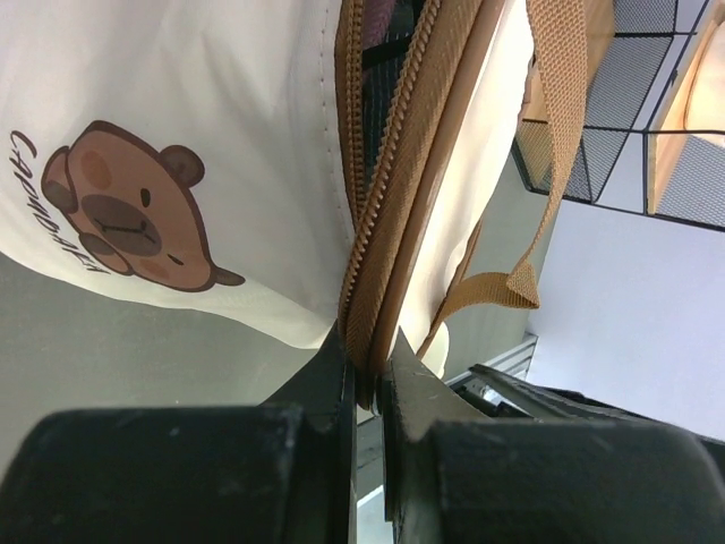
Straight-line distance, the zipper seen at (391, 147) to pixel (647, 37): 75.9 centimeters.
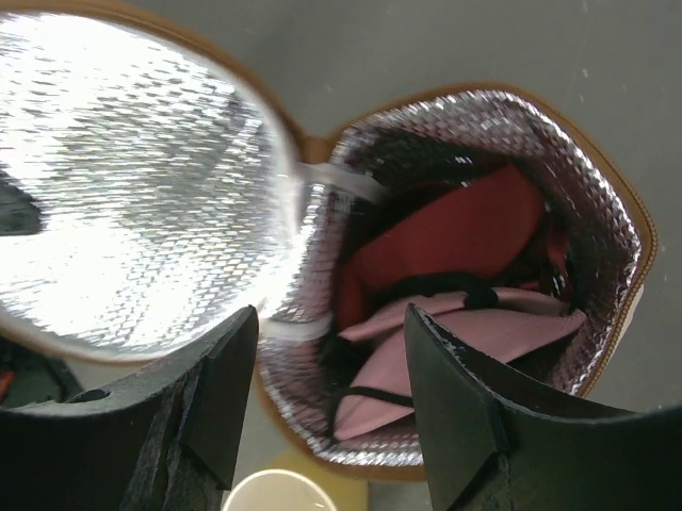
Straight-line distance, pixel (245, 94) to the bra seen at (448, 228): 12.4 centimeters.
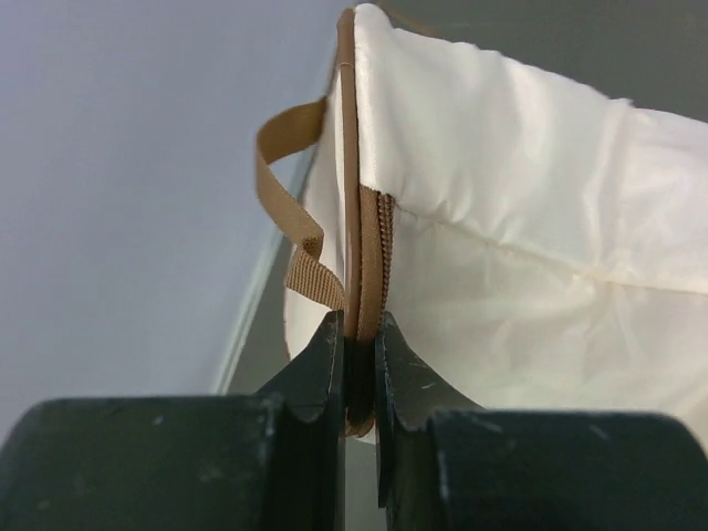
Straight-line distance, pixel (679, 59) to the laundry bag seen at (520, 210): 29.1 centimeters.
